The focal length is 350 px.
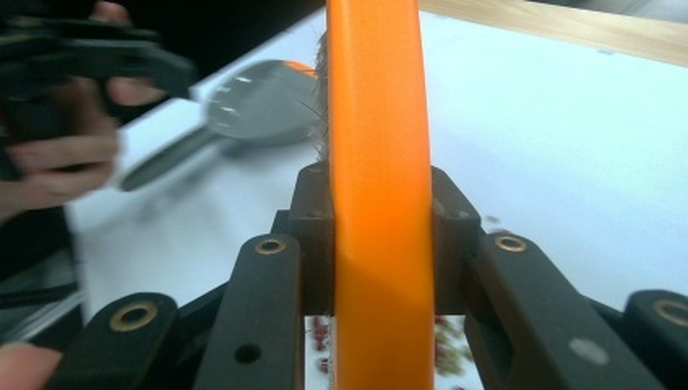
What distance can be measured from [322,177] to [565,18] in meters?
0.451

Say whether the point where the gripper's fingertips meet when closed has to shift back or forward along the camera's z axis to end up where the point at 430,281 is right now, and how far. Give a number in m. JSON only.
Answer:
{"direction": "back", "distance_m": 0.034}

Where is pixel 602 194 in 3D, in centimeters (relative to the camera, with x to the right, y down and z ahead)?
(17.4, 0.0, 23.5)

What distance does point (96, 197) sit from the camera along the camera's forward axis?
0.392 m

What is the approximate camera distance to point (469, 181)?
0.270m

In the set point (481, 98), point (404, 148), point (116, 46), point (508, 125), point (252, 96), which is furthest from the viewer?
point (252, 96)

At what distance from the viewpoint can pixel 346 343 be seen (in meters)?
0.076

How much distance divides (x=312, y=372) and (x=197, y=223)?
180 millimetres

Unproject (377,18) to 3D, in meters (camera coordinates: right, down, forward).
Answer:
(0.008, -0.042, 0.084)

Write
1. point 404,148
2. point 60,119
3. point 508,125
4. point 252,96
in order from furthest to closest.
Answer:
point 252,96 > point 508,125 > point 60,119 > point 404,148

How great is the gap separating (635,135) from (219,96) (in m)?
0.401

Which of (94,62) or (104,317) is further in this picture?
(94,62)

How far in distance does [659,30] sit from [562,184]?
0.247 metres

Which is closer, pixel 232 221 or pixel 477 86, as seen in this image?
pixel 232 221

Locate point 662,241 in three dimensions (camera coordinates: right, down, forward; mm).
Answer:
(187, 27, 205)

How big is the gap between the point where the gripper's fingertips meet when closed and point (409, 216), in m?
0.035

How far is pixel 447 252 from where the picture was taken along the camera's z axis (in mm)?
79

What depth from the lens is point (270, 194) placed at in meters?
0.322

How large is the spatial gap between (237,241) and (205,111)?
168 millimetres

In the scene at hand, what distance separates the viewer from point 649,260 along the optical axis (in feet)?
0.658

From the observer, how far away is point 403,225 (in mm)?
78

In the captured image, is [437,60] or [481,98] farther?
[437,60]

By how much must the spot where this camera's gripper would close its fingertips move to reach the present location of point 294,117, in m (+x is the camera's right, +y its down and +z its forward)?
(-0.062, -0.090, 0.274)

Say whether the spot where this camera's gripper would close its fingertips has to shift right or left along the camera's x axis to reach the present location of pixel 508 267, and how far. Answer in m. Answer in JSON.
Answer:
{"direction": "right", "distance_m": 0.022}

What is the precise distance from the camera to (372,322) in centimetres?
7.6

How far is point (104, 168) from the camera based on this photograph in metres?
0.250

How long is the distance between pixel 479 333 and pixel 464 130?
0.863 feet
